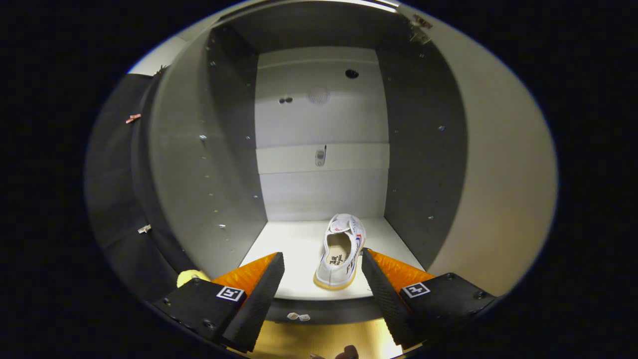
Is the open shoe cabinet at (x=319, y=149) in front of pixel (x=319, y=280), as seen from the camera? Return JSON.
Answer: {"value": false}
